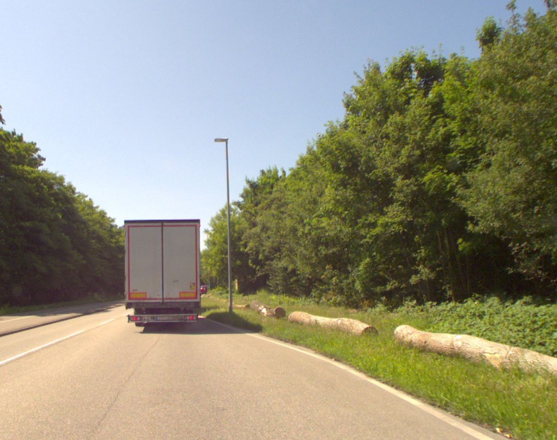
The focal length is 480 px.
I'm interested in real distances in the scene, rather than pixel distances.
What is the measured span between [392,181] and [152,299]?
1092 centimetres

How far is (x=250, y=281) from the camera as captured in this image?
58093 millimetres

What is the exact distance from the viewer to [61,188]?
50.3 meters

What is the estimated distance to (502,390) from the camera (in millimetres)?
6007

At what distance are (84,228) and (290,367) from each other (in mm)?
57942

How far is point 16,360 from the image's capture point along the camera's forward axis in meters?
9.15

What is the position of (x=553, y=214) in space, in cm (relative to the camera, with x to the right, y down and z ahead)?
(668, 0, 1434)

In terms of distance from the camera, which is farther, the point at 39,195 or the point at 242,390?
the point at 39,195

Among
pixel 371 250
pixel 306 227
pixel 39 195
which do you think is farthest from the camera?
pixel 39 195

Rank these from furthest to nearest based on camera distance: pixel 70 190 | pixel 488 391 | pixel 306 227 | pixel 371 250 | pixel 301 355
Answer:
pixel 70 190
pixel 306 227
pixel 371 250
pixel 301 355
pixel 488 391

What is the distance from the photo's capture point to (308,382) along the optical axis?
7.44 m

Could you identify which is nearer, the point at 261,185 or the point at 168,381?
the point at 168,381

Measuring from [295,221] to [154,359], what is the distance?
71.7 feet

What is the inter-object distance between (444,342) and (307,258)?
1935 cm

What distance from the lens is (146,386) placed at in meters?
6.87

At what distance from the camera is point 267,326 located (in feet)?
52.5

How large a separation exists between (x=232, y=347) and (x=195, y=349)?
939mm

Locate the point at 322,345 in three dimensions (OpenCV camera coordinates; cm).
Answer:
(91, 277, 1106)

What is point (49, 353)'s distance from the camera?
33.4 feet

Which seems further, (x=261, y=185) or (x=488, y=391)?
(x=261, y=185)

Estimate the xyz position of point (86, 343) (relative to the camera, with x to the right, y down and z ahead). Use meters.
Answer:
(-5.23, 3.29, 12.17)

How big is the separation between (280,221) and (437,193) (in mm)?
18083

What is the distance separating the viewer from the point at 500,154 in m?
14.4
